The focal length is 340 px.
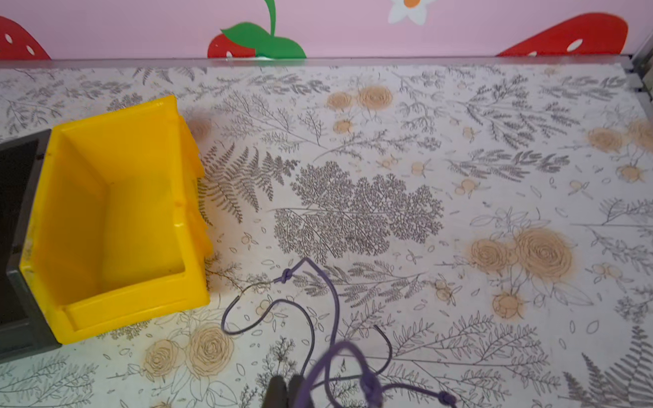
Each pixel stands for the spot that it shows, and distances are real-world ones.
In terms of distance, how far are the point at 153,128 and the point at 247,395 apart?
0.239 metres

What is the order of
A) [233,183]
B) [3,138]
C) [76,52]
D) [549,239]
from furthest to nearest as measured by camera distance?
[76,52] → [3,138] → [233,183] → [549,239]

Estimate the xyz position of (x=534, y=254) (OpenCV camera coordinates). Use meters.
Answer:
(0.167, 0.039, 0.294)

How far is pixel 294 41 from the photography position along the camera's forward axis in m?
0.459

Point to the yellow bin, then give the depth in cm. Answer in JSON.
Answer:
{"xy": [125, 204], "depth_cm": 33.4}

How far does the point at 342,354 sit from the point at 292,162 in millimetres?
186

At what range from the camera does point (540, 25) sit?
420 millimetres

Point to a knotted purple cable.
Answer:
(372, 389)

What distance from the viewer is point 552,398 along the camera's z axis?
24.1 cm

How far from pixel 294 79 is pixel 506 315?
0.328 metres

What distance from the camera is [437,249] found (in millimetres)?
299

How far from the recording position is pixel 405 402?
0.789 feet

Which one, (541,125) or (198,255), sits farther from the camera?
(541,125)

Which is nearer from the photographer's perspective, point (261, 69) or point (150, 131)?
point (150, 131)

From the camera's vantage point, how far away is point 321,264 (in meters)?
0.295

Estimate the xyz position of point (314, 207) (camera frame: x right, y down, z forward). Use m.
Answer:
(-0.013, 0.003, 0.326)

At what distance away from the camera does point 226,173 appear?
1.156 feet

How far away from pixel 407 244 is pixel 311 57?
299 millimetres

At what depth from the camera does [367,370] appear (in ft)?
0.804
